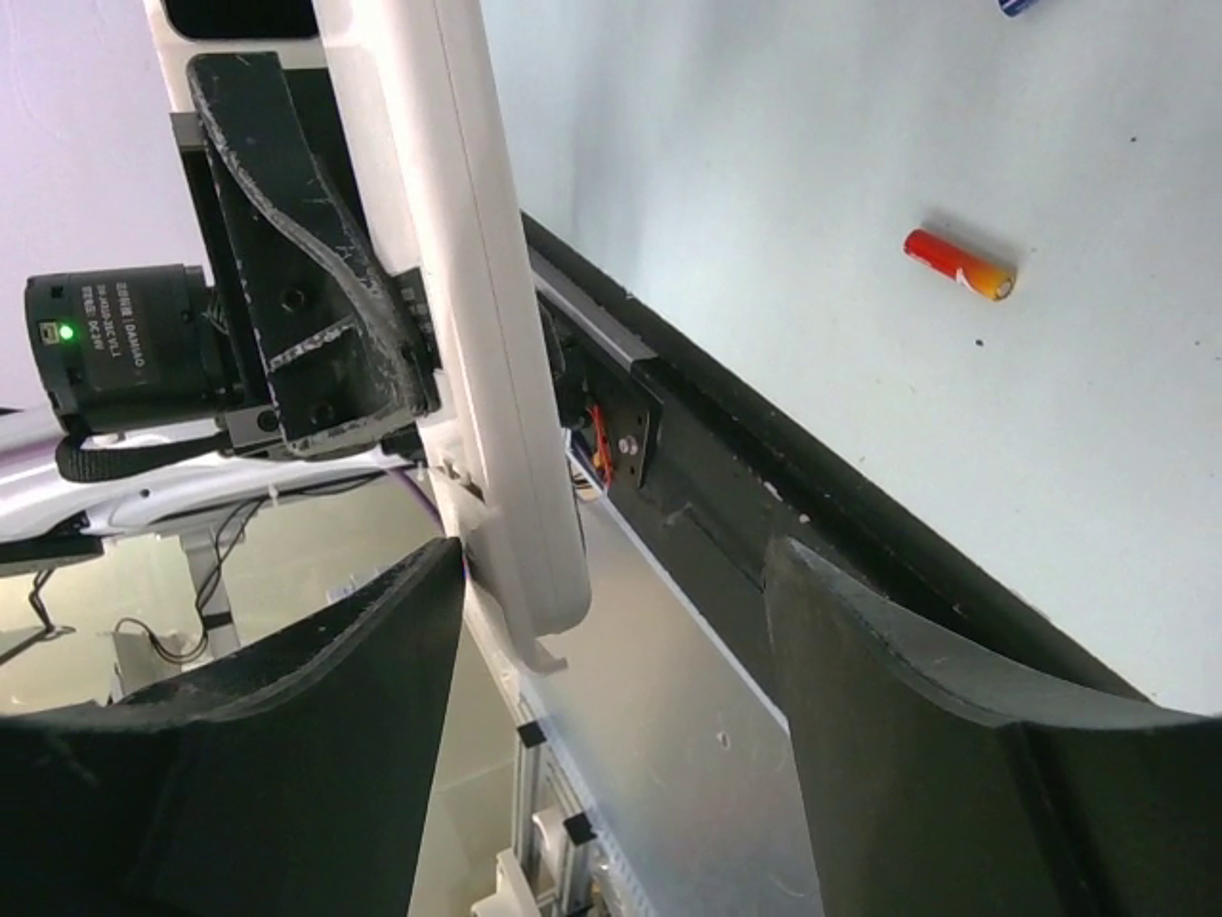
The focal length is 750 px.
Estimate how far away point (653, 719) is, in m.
0.573
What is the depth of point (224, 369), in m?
0.262
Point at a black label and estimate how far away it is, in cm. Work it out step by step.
Location: (117, 342)
Edges: (101, 283), (125, 386)
Span in pixels = √((125 − 101)² + (386 − 283)²) = 106 px
True span ≈ 3.5 cm
Distance from the camera = focal length × true span ÷ span in pixels = 750 × 3.5 ÷ 106 = 24.8 cm
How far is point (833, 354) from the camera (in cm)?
33.9
